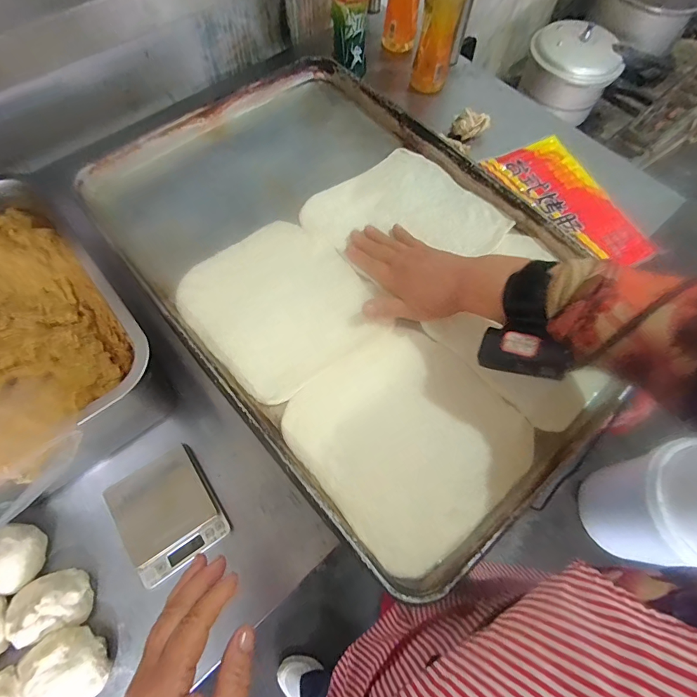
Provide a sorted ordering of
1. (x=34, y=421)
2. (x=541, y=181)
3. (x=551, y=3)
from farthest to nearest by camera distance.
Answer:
(x=551, y=3) → (x=541, y=181) → (x=34, y=421)

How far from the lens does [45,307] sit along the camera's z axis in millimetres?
465

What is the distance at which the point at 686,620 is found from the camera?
0.625 feet

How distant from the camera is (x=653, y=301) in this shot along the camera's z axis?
0.287m

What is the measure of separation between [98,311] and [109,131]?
0.483 meters

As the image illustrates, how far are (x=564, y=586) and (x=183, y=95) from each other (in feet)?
3.211

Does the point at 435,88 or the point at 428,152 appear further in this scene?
the point at 435,88

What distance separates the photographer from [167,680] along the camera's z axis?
236 mm

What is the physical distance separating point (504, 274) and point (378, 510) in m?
0.242

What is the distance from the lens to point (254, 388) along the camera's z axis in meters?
0.404

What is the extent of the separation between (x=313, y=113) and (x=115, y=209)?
29.6 centimetres

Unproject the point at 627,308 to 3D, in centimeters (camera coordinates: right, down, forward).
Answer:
(20.3, -2.9, 29.2)

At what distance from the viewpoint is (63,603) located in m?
0.414

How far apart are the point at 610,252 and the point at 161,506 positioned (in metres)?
0.738

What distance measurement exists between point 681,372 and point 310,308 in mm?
327

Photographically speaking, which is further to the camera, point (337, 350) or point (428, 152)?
point (428, 152)

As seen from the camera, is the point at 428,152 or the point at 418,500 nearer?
the point at 418,500

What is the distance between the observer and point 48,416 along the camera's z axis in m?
0.368

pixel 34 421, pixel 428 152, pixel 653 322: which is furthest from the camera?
pixel 428 152

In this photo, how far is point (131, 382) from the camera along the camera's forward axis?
406 mm

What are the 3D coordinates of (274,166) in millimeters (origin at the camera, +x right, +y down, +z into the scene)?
(-94, -232, 512)

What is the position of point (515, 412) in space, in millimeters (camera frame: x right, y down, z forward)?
(166, 63, 401)

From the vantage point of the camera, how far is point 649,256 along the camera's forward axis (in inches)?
24.81
